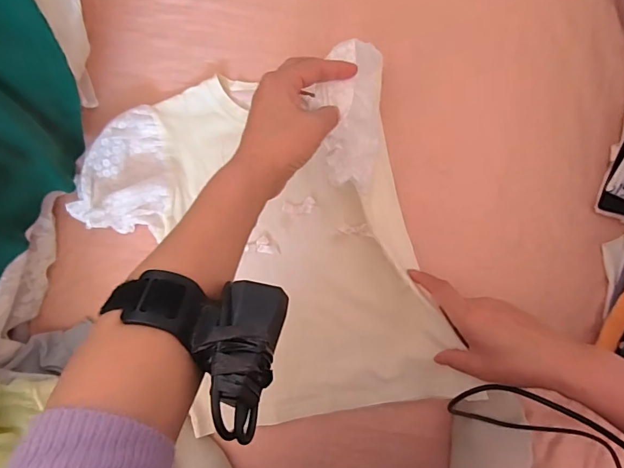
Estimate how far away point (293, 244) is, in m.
0.38
